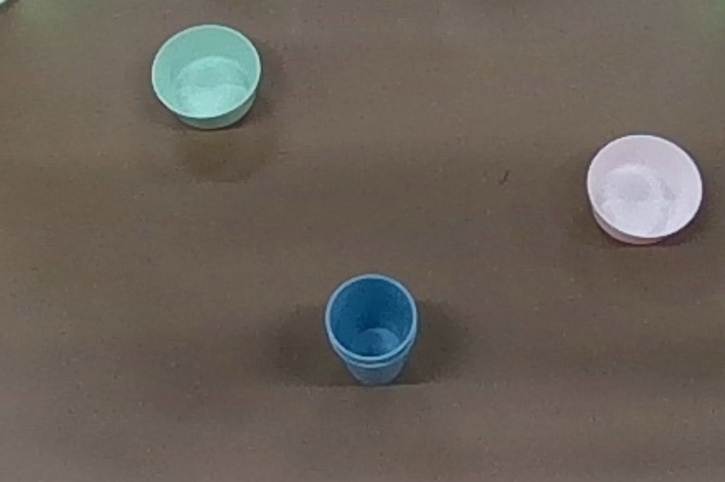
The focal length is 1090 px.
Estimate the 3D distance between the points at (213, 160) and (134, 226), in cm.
11.5
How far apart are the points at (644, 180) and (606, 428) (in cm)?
28.4
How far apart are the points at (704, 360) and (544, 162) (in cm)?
27.8
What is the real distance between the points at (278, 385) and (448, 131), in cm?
35.1
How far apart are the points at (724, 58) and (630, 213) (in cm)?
23.6
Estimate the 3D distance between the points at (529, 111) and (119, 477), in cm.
60.0
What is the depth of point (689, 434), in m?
1.091
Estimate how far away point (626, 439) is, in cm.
109.1
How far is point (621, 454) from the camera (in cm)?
108.7
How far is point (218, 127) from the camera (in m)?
1.222
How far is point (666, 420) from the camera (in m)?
1.097
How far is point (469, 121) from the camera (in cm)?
122.8
